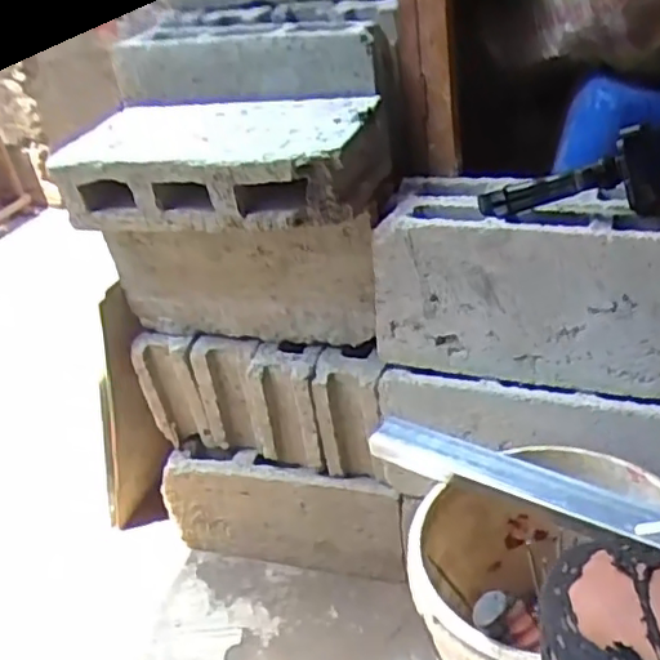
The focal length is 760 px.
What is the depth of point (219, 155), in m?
0.911
